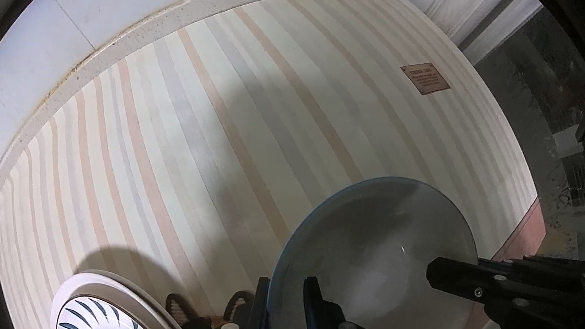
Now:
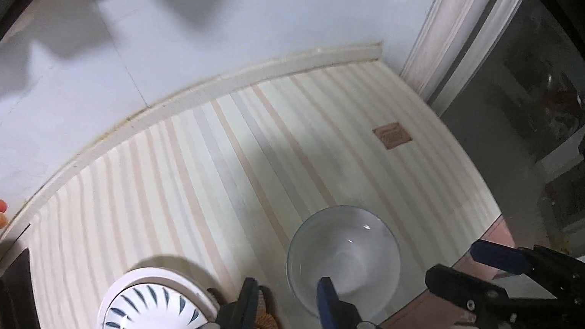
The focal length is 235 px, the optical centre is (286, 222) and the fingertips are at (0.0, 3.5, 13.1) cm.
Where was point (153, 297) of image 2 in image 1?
[101, 310]
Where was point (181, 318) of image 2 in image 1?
out of view
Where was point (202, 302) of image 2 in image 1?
[153, 319]
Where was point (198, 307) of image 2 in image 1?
[148, 326]
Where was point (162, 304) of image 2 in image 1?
[113, 319]
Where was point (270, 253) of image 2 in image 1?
[254, 240]
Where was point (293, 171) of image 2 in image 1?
[290, 114]
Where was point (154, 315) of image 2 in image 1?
out of view
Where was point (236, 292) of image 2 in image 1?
[207, 298]
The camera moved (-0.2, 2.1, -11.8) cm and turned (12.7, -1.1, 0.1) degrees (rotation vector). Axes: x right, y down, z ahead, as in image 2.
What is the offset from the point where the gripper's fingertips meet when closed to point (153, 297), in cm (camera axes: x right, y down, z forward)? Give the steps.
In image 1: (101, 310)
Lens distortion: too large to triangulate
Depth ≈ 26.1 cm
Right of the camera ≈ -17.4 cm
Down from the camera ≈ 9.7 cm
Offset = (right, down, depth) - fingertips = (-17.4, 9.7, 26.1) - (0.0, 3.5, 13.1) = (-17.4, 6.2, 13.0) cm
Between the fingers? no
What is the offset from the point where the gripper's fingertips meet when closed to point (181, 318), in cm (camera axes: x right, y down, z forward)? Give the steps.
In image 1: out of view, so can't triangulate
Depth ≈ 26.2 cm
Right of the camera ≈ -13.5 cm
Down from the camera ≈ 12.2 cm
Offset = (right, down, depth) - fingertips = (-13.5, 12.2, 26.2) - (0.0, 3.5, 13.1) = (-13.5, 8.7, 13.1) cm
Between the fingers? no
